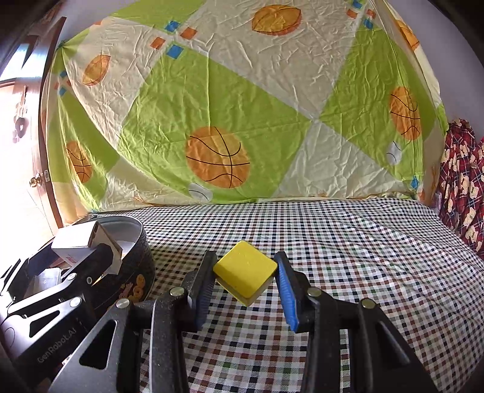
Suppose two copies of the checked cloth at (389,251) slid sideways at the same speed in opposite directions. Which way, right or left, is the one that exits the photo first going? right
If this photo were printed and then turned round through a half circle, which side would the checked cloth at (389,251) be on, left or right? left
